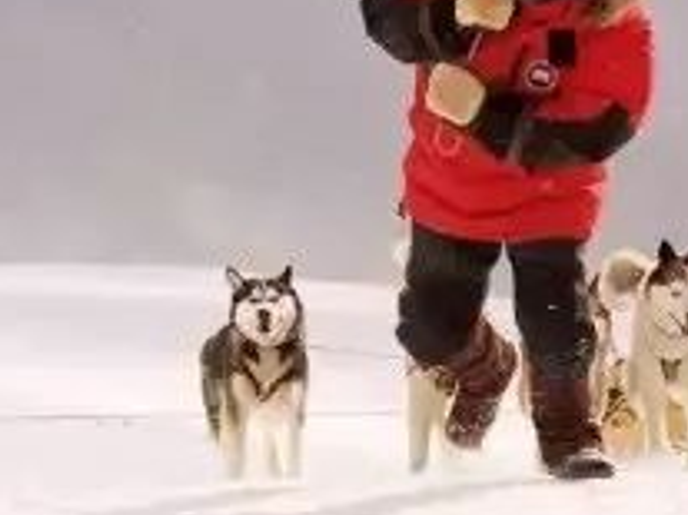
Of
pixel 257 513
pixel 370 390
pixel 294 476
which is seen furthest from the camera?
pixel 370 390

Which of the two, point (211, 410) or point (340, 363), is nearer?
point (211, 410)

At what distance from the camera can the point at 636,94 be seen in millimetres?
7739

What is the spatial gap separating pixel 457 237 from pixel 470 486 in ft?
3.14

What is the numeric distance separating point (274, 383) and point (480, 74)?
1.67 metres

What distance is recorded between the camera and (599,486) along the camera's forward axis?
7.71 metres

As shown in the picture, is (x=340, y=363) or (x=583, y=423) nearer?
(x=583, y=423)

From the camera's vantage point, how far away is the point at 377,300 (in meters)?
25.3

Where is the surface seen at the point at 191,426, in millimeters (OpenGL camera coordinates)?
(-1107, -1232, -15238)

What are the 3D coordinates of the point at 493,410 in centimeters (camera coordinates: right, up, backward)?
(62, -63, -851)

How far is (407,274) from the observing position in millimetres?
8203

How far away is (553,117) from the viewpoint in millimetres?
7640

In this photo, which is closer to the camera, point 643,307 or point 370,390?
point 643,307

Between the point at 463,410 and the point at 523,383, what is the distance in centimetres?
85

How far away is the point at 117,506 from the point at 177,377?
12267 mm

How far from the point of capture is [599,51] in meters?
7.67

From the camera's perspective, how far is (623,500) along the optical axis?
7355 mm

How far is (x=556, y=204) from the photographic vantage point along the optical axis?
7947 mm

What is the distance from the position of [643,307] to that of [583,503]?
160cm

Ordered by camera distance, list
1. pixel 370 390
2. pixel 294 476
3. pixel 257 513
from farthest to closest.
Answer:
1. pixel 370 390
2. pixel 294 476
3. pixel 257 513

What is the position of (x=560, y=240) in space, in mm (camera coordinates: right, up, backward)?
(838, 64, -7999)

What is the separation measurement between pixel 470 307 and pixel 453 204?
0.43m

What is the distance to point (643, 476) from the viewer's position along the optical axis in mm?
8076
